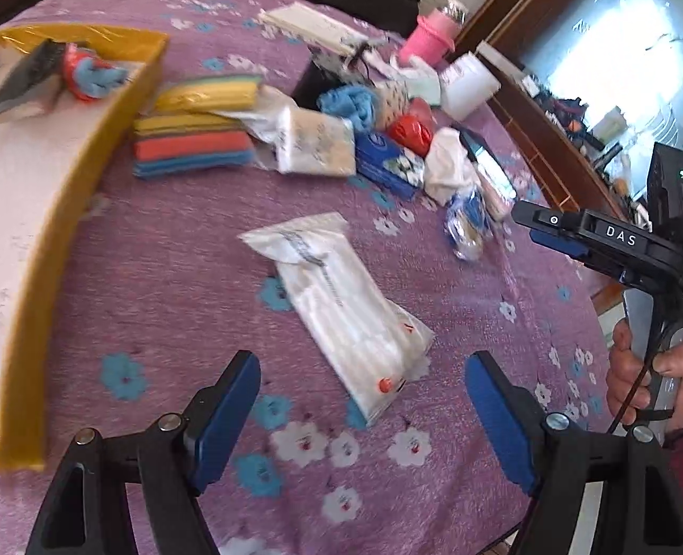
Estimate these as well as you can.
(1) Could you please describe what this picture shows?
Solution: A gripper reaches over a table with a purple floral cloth, where a white plastic-wrapped pack lies in the middle, with assorted household items behind it, a yellow-rimmed box on the left and a second, hand-held gripper on the right.
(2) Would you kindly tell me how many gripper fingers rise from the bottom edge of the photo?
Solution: Two gripper fingers
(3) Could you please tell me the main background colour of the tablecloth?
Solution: The tablecloth is mainly purple.
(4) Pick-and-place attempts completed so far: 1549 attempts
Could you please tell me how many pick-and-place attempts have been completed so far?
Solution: So far, 1549 attempts have been completed.
(5) Has the white tissue pack at column 344, row 303 got more than 10 centimetres of space between it and the camera? (yes/no)
Solution: Yes.
